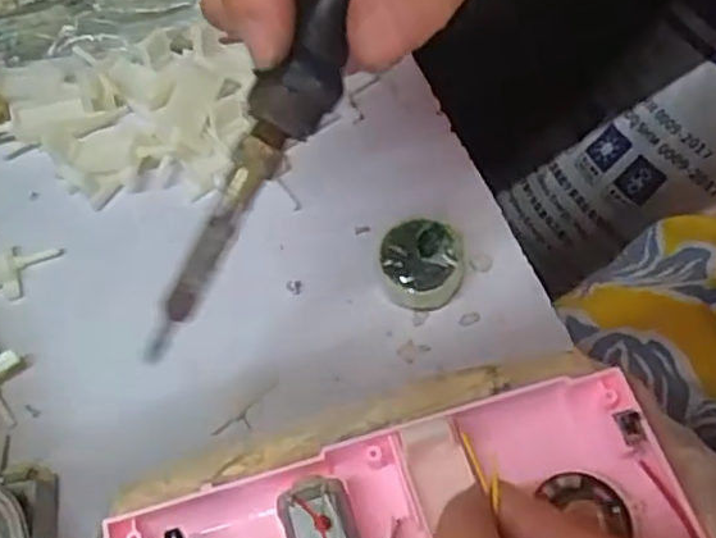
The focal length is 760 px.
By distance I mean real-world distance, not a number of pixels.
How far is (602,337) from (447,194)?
103mm

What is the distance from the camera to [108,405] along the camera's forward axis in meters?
0.283

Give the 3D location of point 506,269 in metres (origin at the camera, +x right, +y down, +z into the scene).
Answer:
(0.058, 0.000, 0.308)

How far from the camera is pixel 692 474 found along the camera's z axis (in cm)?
23.3

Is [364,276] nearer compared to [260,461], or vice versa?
[260,461]

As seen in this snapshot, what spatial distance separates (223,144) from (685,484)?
0.713ft

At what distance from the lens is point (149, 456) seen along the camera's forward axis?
27.4 cm

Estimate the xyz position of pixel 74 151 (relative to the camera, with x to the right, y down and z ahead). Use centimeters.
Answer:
(-12.5, -5.2, 32.7)

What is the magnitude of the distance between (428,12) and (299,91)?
0.115 feet

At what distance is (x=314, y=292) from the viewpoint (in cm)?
30.4

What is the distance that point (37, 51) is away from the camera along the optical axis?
36.3cm

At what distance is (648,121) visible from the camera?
814 mm

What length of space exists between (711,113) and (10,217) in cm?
68.0

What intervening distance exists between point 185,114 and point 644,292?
231 mm

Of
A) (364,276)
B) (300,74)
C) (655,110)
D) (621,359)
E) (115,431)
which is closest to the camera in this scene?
(300,74)

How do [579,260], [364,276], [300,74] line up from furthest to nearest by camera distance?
[579,260]
[364,276]
[300,74]

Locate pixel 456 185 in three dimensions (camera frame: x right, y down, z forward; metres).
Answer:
(0.041, -0.035, 0.324)

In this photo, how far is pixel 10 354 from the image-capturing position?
0.282 meters

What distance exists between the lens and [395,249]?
0.959ft

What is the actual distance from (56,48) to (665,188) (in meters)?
0.633

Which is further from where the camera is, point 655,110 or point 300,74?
point 655,110

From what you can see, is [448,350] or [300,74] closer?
[300,74]

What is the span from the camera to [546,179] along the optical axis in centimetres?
90.2
